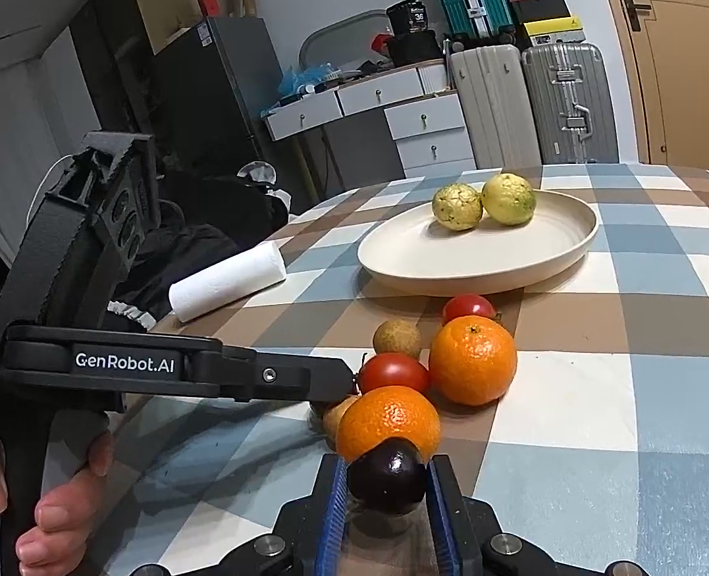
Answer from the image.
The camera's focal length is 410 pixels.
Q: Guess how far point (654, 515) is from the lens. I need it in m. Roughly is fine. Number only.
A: 0.09
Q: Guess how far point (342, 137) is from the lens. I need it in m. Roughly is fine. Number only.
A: 2.35
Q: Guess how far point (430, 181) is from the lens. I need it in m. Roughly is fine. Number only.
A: 0.61
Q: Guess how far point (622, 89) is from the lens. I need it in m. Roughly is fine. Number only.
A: 1.59
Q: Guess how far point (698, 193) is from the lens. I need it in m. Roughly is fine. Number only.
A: 0.33
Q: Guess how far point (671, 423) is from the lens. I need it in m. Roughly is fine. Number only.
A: 0.12
